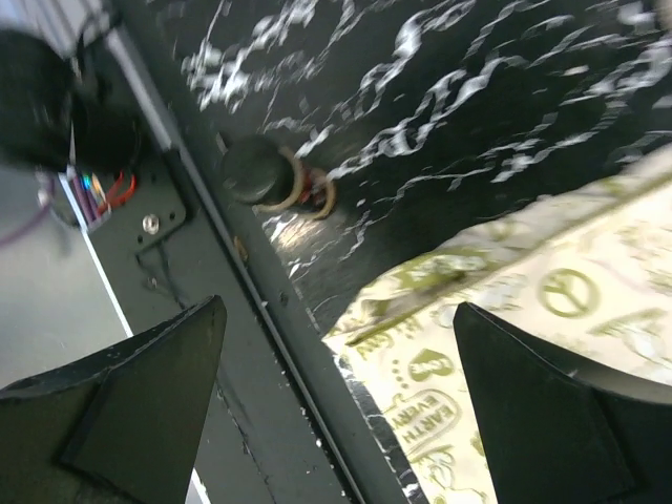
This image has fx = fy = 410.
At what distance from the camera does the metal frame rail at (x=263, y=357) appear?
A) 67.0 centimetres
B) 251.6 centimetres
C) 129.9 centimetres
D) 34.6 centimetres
D) 34.6 centimetres
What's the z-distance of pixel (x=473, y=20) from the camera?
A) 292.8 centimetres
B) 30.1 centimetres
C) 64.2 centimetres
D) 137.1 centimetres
B) 30.1 centimetres
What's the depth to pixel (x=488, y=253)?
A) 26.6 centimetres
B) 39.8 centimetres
A) 26.6 centimetres
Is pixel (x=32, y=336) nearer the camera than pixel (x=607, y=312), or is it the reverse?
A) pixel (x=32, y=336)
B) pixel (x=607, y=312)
B) pixel (x=607, y=312)
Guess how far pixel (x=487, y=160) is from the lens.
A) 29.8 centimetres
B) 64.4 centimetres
A) 29.8 centimetres
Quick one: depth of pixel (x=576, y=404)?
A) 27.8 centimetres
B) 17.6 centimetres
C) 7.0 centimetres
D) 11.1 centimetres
C) 7.0 centimetres
